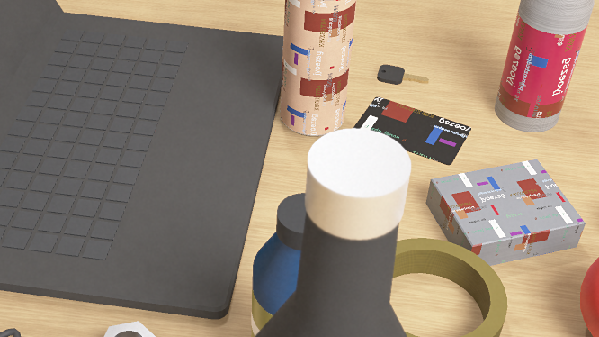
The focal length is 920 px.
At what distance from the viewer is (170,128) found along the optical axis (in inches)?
28.51

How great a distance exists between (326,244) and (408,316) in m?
0.351

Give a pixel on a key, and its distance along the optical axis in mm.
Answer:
(397,75), 806 mm

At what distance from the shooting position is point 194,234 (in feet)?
2.097

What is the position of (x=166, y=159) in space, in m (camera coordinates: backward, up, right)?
(-0.697, 0.007, -0.101)

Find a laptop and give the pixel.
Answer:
(63, 141)

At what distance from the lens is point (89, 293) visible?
59.7 centimetres

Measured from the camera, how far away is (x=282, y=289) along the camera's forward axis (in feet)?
1.590

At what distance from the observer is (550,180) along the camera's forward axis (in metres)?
0.678

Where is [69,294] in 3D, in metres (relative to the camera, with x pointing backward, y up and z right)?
(-0.599, -0.083, -0.152)

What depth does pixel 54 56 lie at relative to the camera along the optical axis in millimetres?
787

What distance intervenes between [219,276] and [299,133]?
0.560ft

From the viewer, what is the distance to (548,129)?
76.4 cm

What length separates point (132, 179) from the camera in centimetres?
67.6

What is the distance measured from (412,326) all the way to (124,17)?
0.428m

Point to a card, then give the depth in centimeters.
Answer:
(415, 130), 75.5 centimeters
